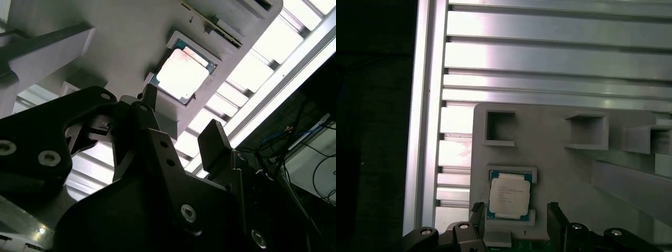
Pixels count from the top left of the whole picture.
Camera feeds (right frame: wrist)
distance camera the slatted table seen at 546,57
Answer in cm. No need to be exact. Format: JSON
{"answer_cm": 25}
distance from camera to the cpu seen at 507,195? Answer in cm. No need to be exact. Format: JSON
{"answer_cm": 23}
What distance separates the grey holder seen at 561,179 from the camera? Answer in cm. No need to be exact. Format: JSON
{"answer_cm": 24}
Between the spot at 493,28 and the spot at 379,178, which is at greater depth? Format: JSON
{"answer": "spot at 379,178"}
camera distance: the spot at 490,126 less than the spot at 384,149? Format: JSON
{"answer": true}
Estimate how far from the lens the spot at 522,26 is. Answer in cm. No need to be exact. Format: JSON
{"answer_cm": 25}
